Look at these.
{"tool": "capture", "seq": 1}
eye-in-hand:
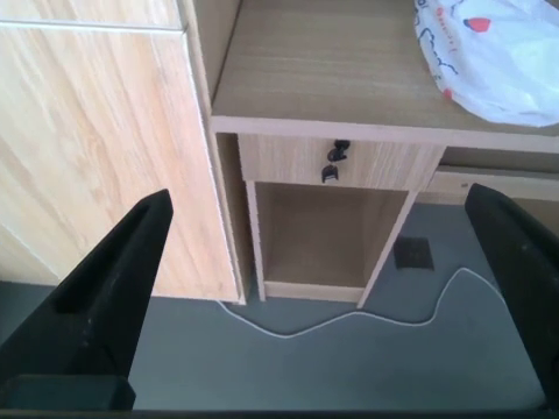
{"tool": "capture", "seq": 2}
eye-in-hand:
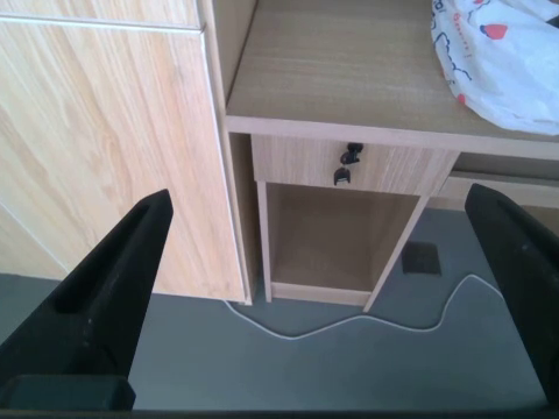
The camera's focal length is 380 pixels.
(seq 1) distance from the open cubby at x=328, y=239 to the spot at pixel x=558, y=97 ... 65.9 cm
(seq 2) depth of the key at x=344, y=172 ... 54.1 cm
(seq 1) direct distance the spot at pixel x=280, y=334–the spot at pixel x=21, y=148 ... 73.1 cm
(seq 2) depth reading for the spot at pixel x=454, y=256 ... 116.6 cm
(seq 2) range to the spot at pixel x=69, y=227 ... 76.5 cm
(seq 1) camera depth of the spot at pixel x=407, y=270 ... 113.1 cm
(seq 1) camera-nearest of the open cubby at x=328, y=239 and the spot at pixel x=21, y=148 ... The spot at pixel x=21, y=148
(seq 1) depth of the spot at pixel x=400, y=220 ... 70.4 cm
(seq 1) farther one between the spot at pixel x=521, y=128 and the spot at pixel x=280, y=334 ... The spot at pixel x=280, y=334
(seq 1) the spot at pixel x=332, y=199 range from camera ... 111.9 cm
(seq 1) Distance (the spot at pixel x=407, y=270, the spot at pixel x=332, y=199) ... 30.8 cm
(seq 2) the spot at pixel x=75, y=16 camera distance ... 41.2 cm
